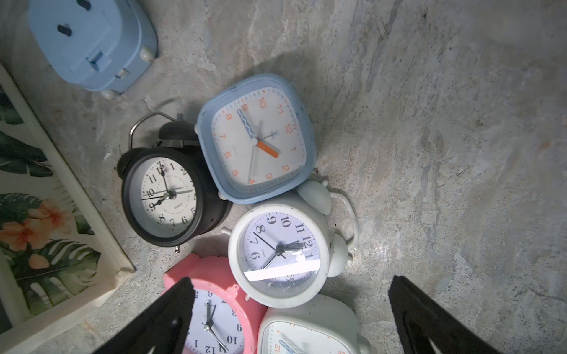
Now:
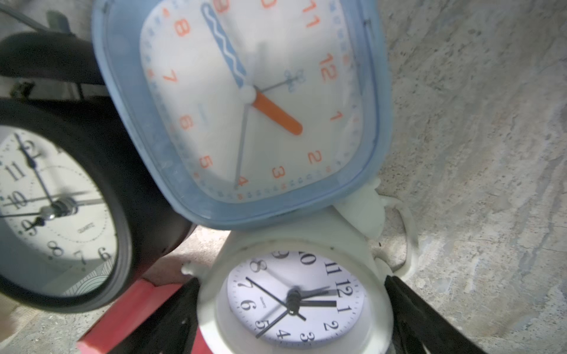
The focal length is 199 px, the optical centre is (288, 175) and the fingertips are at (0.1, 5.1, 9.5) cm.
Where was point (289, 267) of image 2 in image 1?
[276, 229]
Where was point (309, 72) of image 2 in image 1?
[280, 131]
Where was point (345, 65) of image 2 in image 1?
[295, 127]
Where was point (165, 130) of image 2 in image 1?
[218, 158]
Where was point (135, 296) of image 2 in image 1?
[189, 261]
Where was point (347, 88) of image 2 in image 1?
[297, 136]
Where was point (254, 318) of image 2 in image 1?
[258, 264]
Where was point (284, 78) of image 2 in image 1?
[270, 134]
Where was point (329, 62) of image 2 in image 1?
[288, 126]
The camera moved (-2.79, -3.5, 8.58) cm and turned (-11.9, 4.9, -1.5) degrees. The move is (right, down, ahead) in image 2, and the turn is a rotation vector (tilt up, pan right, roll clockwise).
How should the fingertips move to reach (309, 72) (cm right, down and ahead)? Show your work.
Same point in image 1: (280, 131)
Lens distortion: small
Without the rotation = (280, 131) rotated by (11.9, -4.9, 1.5) degrees = (263, 84)
Shift in x = 263 - 309 = -46 px
Pixels from centre = 263 - 288 = -25 px
Depth = (focal length * move right - pixels from centre * move ahead) / shift = (199 * (-2.79) - (-25) * 8.58) / (-46) = (-555.21 - (-214.5)) / (-46) = -340.71 / (-46) = 7.4 cm
Right of the camera: about 0.8 cm
Down from the camera: about -3.6 cm
From the fingertips = (right, down, depth) - fingertips = (0.8, -3.6, 7.4) - (0.1, 5.1, 9.5) = (0.7, -8.7, -2.1) cm
Between the fingers? no
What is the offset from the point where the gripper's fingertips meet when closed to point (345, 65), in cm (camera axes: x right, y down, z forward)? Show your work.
Same point in image 1: (295, 127)
Lens distortion: small
Without the rotation = (295, 127) rotated by (11.9, -4.9, 1.5) degrees = (280, 80)
Shift in x = 280 - 345 = -65 px
Pixels from centre = 280 - 288 = -8 px
Depth = (focal length * move right - pixels from centre * move ahead) / shift = (199 * (-2.79) - (-8) * 8.58) / (-65) = (-555.21 - (-68.64)) / (-65) = -486.57 / (-65) = 7.5 cm
Right of the camera: about 2.1 cm
Down from the camera: about -3.9 cm
From the fingertips = (right, down, depth) - fingertips = (2.1, -3.9, 7.5) - (0.1, 5.1, 9.5) = (2.0, -9.0, -2.0) cm
Between the fingers? no
